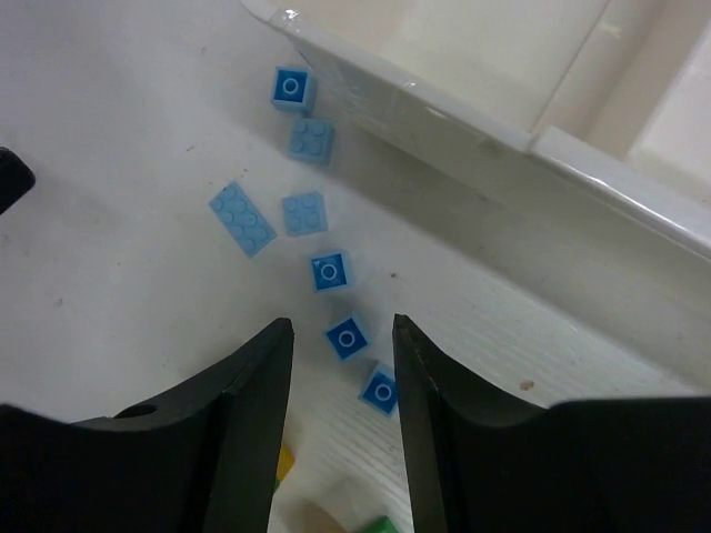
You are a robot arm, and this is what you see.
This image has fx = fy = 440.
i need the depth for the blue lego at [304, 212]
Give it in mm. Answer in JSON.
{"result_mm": 189}
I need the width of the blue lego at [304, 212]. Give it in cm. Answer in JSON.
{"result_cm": 1.9}
